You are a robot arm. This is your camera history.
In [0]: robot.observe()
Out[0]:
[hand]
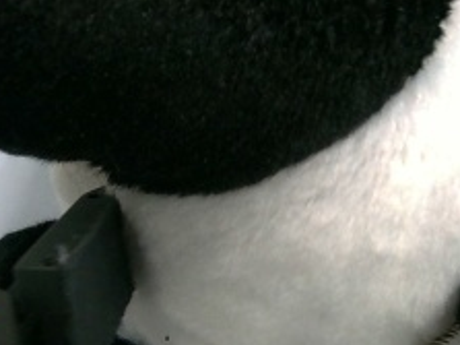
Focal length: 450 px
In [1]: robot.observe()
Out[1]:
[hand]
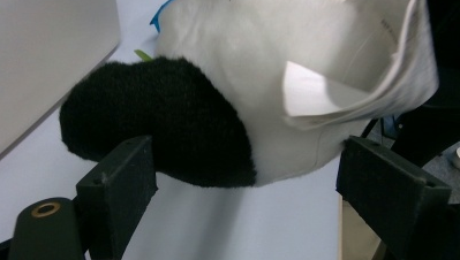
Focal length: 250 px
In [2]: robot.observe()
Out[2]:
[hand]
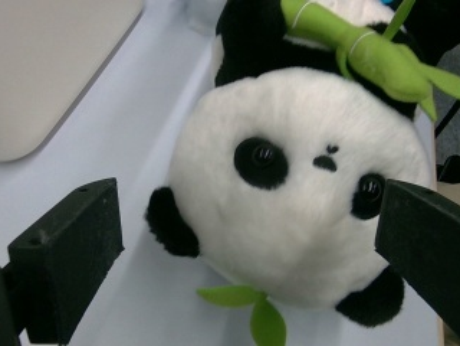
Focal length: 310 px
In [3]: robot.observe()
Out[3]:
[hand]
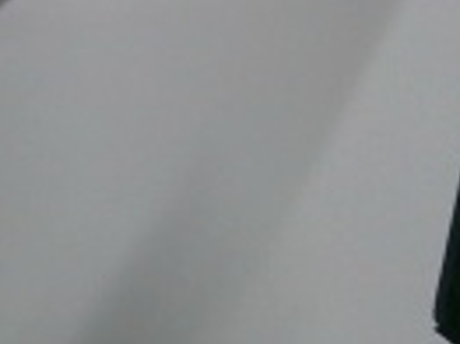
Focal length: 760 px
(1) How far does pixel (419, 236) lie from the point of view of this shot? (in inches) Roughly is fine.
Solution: 9
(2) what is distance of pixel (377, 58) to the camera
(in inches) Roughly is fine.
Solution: 10
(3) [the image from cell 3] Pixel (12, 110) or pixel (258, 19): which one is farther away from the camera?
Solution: pixel (258, 19)
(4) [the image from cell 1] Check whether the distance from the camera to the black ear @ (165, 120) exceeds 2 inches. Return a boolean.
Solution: True
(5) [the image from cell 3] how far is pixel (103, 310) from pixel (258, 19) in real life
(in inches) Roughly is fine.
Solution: 4
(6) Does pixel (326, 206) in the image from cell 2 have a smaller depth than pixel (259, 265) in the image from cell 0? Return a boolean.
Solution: False
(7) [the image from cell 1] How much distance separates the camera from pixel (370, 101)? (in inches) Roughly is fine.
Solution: 3
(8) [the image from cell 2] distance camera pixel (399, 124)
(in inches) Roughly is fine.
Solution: 6
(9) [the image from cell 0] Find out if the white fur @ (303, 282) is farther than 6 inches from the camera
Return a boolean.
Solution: False
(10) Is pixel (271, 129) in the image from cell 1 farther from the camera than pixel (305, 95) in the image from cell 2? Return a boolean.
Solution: False
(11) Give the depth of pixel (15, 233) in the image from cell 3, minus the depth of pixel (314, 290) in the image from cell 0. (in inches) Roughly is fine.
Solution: 3
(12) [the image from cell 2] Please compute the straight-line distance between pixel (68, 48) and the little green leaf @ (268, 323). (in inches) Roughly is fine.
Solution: 10
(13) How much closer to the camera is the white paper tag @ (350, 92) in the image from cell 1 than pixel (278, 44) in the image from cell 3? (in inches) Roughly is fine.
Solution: 6
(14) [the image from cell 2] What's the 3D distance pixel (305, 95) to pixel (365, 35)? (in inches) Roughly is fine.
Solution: 2
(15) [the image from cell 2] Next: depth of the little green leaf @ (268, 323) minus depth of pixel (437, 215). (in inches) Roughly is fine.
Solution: 3
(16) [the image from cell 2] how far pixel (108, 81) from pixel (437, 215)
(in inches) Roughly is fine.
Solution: 12
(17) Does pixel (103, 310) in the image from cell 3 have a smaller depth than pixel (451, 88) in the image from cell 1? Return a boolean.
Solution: True
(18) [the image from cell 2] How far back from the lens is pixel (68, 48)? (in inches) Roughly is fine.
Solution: 10
